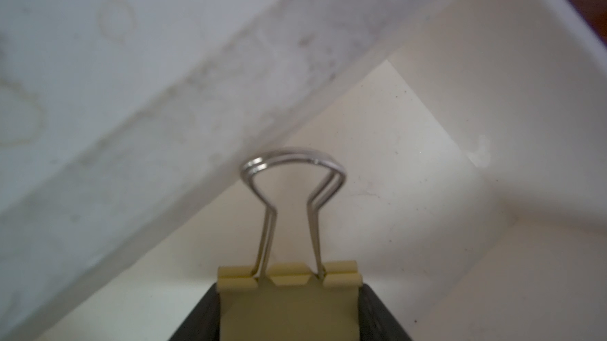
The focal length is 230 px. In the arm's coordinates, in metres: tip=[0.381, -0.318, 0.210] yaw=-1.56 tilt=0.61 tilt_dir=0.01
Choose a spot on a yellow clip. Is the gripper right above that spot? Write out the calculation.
Yellow clip: pixel (286, 319)
Going straight down, the gripper lands at: (293, 295)
Offset right in the image ≈ -0.003 m
Offset up in the image ≈ -0.005 m
Image right, in the arm's axes = (cos(yaw), sin(yaw)) = (cos(-1.56), sin(-1.56)) = (0.011, -1.000)
Image up, in the arm's axes = (-sin(yaw), cos(yaw)) = (1.000, 0.011)
Move = offset right × image right + offset up × image up = -0.003 × (0.011, -1.000) + (-0.005) × (1.000, 0.011) = (-0.005, 0.003) m
Goal = tip + move = (0.381, -0.318) + (-0.005, 0.003) = (0.376, -0.315) m
Distance to move = √((-0.005)² + 0.003²) = 0.006 m
Lined up (within 0.02 m)? 0.006 < 0.02, so yes
